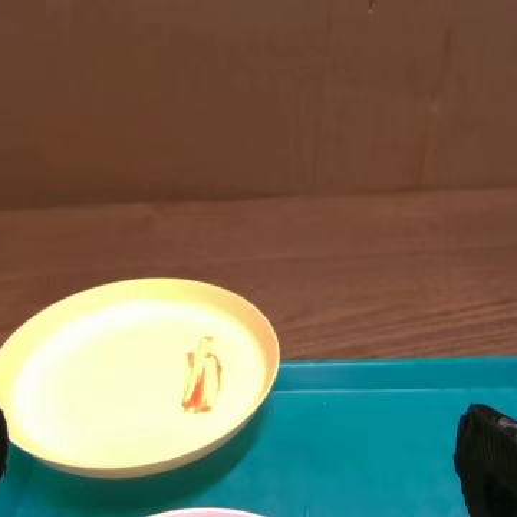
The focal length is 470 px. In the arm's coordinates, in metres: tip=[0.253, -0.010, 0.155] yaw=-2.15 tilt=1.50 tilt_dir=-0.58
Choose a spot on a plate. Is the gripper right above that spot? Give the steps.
Plate: at (91, 375)
Going straight down, the gripper lands: below the image
Error right in the image ≈ -0.096 m
Error up in the image ≈ 0.171 m
Image right, in the arm's axes = (cos(yaw), sin(yaw)) = (cos(-2.15), sin(-2.15)) = (-0.547, -0.837)
Image up, in the arm's axes = (-sin(yaw), cos(yaw)) = (0.837, -0.547)
Move = error right * image right + error up * image up = -0.096 * (-0.547, -0.837) + 0.171 * (0.837, -0.547) = (0.196, -0.013) m
New position = tip + move = (0.253, -0.010) + (0.196, -0.013) = (0.449, -0.023) m
Distance to move = sqrt(0.196^2 + (-0.013)^2) = 0.196 m
Lined up (within 0.02 m)? 0.196 >= 0.02, so no
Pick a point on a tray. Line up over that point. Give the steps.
Tray: at (339, 453)
Going straight down, the gripper lands: below the image
Error right in the image ≈ 0.064 m
Error up in the image ≈ 0.118 m
Image right, in the arm's axes = (cos(yaw), sin(yaw)) = (cos(-2.15), sin(-2.15)) = (-0.547, -0.837)
Image up, in the arm's axes = (-sin(yaw), cos(yaw)) = (0.837, -0.547)
Move = error right * image right + error up * image up = 0.064 * (-0.547, -0.837) + 0.118 * (0.837, -0.547) = (0.064, -0.118) m
New position = tip + move = (0.253, -0.010) + (0.064, -0.118) = (0.317, -0.128) m
Distance to move = sqrt(0.064^2 + (-0.118)^2) = 0.134 m
Lined up to begin with (within 0.02 m)? 0.134 >= 0.02, so no
